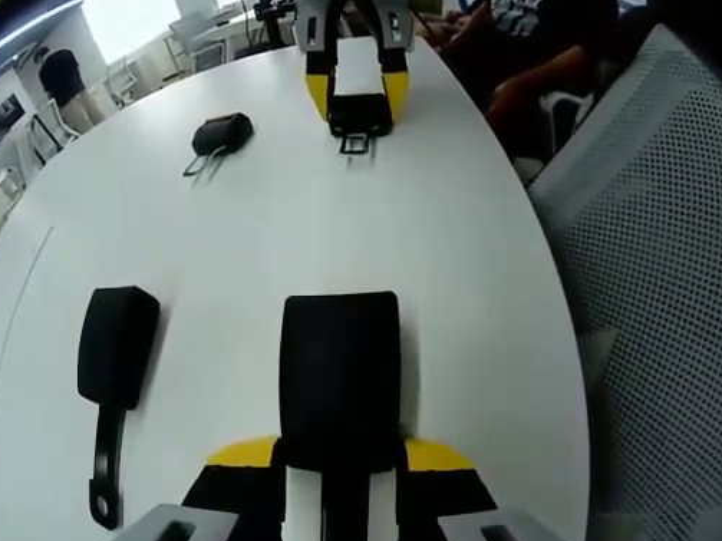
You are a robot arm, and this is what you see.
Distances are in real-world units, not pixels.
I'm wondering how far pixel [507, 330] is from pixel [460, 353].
2.9 cm
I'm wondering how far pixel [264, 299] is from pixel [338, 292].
4.1 cm
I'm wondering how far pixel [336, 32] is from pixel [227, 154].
15.3 cm
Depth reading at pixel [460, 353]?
13.7 cm
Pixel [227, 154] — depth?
25.1 cm
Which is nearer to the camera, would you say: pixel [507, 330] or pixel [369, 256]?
pixel [507, 330]
